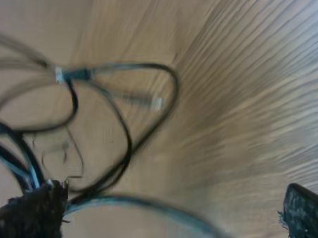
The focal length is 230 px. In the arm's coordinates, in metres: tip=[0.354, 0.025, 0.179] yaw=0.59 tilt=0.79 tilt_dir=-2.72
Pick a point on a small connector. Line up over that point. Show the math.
Small connector: pixel (157, 102)
Where the gripper would land: (316, 105)
Error right in the image ≈ -0.252 m
Error up in the image ≈ -0.049 m
Image right, in the arm's axes = (cos(yaw), sin(yaw)) = (cos(0.59), sin(0.59)) = (0.831, 0.556)
Image up, in the arm's axes = (-sin(yaw), cos(yaw)) = (-0.556, 0.831)
Move = error right × image right + error up × image up = -0.252 × (0.831, 0.556) + (-0.049) × (-0.556, 0.831) = (-0.182, -0.181) m
New position = tip + move = (0.354, 0.025) + (-0.182, -0.181) = (0.172, -0.156) m
Distance to move = √((-0.182)² + (-0.181)²) = 0.257 m
Lined up already (within 0.02 m)? 0.257 ≥ 0.02, so no
